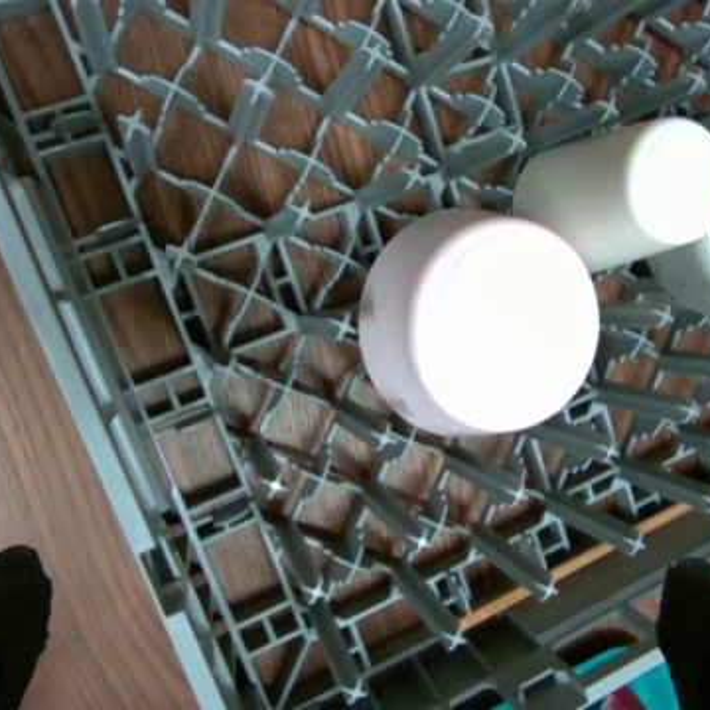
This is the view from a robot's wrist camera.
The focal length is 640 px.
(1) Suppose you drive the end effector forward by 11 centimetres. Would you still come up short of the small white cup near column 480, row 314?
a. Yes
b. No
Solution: a. Yes
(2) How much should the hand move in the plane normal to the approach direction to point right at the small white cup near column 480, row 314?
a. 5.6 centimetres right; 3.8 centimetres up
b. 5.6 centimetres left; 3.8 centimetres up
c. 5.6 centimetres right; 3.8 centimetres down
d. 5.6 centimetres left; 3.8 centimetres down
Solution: c. 5.6 centimetres right; 3.8 centimetres down
